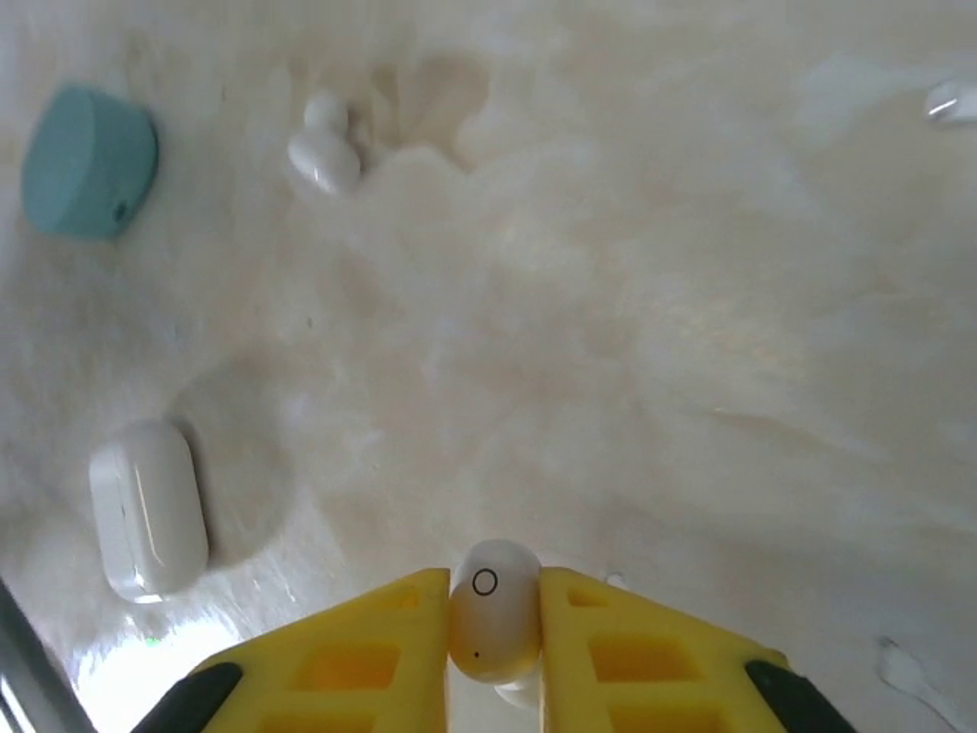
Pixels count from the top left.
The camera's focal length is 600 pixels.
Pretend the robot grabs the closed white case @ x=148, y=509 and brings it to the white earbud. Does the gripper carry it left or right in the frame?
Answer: Right.
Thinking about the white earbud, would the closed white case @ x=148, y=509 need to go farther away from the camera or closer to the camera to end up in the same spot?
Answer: Closer.
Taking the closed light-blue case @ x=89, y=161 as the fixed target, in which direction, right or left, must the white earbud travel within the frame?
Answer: Left.
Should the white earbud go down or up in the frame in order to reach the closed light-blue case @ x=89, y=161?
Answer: Up.
